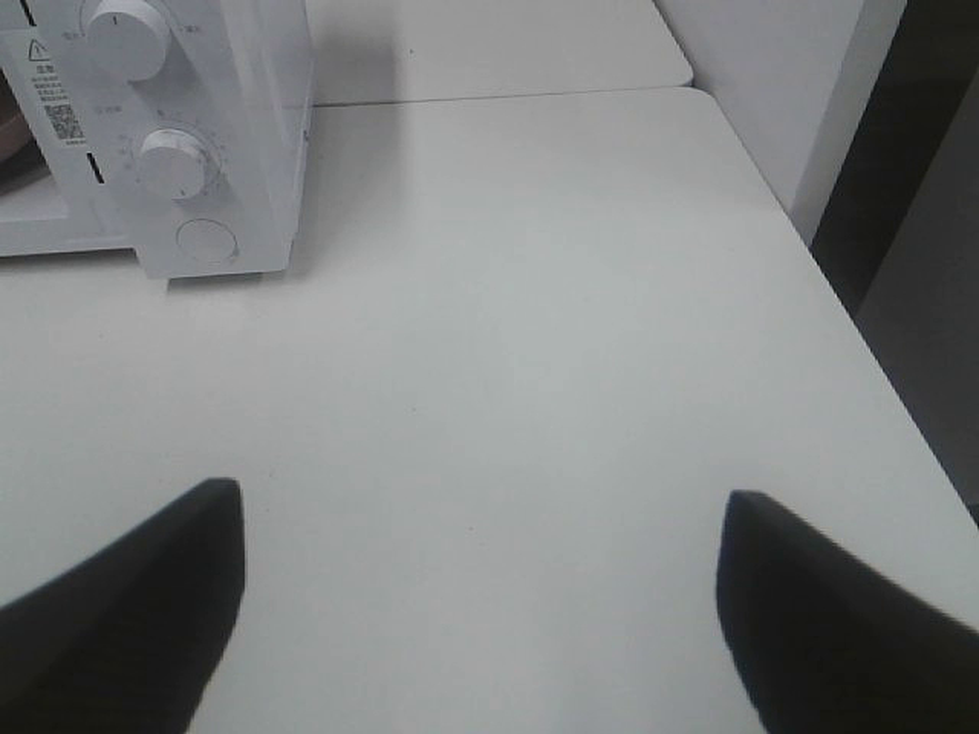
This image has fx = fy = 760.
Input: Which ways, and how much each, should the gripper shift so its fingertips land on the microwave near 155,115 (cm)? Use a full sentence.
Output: To land the fingertips on the microwave near 155,115, translate the gripper 17.6 cm to the left, 3.6 cm up and 34.1 cm forward.
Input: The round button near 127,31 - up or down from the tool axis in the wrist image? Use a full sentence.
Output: In image space, the end effector points at the round button near 127,31 after moving up.
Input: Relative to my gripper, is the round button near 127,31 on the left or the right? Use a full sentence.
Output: With respect to the fingers, the round button near 127,31 is located on the left.
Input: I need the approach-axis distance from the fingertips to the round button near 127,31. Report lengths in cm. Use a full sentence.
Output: The fingertips would draw even with the round button near 127,31 after a forward move of 30.6 cm.
